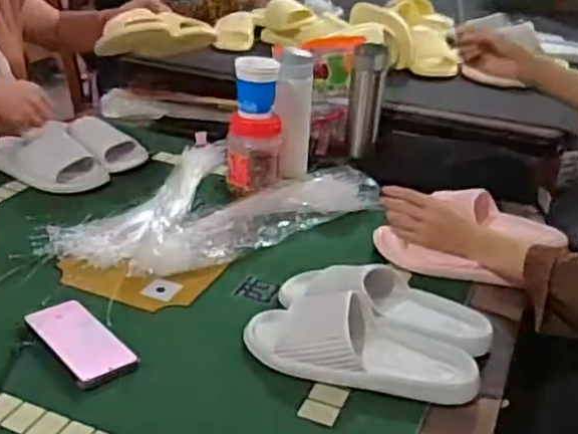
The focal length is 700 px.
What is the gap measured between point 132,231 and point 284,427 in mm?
434

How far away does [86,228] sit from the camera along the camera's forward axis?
3.423 ft

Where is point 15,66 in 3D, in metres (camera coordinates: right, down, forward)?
(-0.535, -0.293, 1.347)

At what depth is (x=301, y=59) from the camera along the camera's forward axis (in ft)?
3.883

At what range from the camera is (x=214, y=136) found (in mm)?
1436

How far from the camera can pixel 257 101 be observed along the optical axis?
3.760 feet

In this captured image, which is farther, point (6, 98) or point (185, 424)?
point (6, 98)

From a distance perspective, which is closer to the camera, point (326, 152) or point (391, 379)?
point (391, 379)

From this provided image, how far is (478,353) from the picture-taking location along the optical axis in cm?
82.6

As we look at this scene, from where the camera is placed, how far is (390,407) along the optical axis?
756mm

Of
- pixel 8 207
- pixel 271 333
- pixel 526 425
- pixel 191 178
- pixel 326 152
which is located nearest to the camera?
pixel 271 333

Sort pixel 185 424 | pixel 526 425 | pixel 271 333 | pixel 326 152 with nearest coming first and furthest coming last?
pixel 185 424
pixel 271 333
pixel 526 425
pixel 326 152

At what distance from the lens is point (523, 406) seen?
92.7 centimetres

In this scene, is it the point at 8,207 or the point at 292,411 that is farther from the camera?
the point at 8,207

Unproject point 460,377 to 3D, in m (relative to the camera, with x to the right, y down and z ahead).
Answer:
(0.190, 0.178, 0.785)

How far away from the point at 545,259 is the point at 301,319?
337mm

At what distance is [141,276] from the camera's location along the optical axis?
95.9 cm

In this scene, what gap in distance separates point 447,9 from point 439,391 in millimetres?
1928

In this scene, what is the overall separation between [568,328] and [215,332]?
452 mm

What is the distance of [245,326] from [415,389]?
0.221 metres

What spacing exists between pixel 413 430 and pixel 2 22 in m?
1.079

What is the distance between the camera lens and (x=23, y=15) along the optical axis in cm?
142.9

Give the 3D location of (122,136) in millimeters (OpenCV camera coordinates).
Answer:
(-313, -152, 1304)
